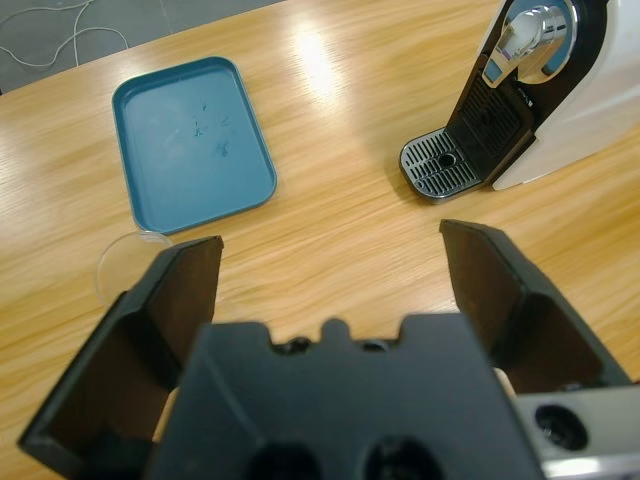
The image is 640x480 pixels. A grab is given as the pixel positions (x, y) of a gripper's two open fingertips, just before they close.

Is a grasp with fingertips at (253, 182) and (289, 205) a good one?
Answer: Yes

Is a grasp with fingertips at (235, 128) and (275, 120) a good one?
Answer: Yes

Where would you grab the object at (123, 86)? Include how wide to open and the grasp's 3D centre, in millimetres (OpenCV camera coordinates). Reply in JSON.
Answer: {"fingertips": [[244, 124], [264, 118]], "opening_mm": 28, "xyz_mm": [-93, -178, 384]}

